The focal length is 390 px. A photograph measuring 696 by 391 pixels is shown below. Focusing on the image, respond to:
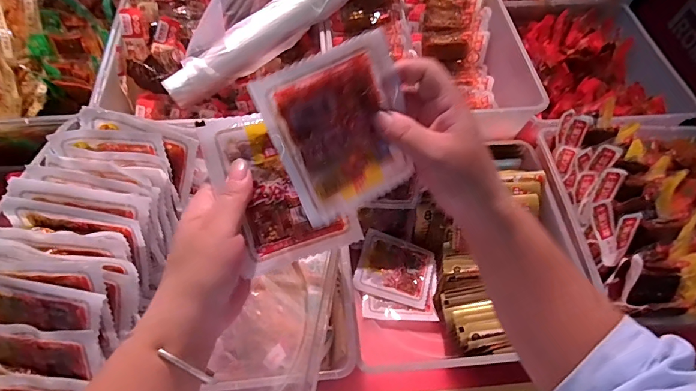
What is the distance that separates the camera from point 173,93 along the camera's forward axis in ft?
1.76

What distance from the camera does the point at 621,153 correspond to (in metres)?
0.50

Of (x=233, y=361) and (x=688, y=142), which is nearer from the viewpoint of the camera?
(x=233, y=361)

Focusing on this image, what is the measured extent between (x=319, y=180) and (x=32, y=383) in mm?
260

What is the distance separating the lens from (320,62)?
0.823 ft

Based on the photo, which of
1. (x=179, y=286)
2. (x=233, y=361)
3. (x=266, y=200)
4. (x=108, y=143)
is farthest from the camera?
(x=233, y=361)

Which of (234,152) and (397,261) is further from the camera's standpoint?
(397,261)

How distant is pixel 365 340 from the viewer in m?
0.56

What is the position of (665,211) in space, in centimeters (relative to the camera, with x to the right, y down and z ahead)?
(37.4, 1.9, 46.4)

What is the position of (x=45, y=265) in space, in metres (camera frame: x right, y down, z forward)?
(-0.232, 0.054, 0.302)

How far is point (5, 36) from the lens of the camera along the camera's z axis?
51.1cm

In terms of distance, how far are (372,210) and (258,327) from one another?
9.27 inches

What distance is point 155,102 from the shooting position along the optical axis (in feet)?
1.86

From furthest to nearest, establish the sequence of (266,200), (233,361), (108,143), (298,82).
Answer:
1. (233,361)
2. (108,143)
3. (266,200)
4. (298,82)

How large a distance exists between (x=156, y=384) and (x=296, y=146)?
0.531ft

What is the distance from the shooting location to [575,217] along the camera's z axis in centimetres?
51.7

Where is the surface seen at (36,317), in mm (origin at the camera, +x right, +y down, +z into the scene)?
(-241, 95, 305)

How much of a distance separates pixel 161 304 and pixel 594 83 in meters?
0.81

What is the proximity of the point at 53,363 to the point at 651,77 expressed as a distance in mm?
981

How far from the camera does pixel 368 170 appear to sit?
29.0cm

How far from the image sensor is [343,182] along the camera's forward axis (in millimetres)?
287

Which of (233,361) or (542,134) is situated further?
(542,134)

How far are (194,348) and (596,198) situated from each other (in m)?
0.48
